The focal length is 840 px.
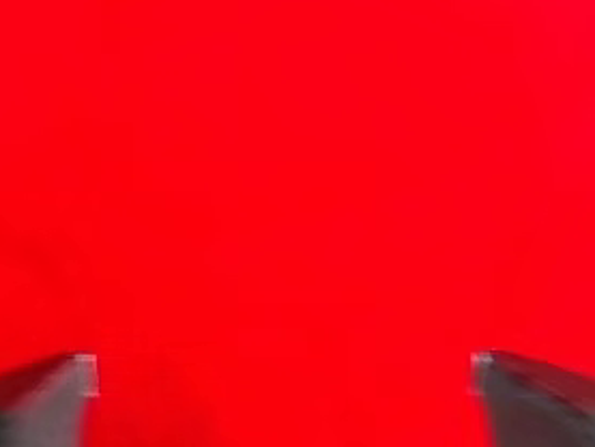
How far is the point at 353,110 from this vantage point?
18.6cm

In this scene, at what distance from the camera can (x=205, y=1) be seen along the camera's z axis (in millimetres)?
203

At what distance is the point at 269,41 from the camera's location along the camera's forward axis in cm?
19.7

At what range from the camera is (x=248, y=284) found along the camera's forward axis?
0.513 ft
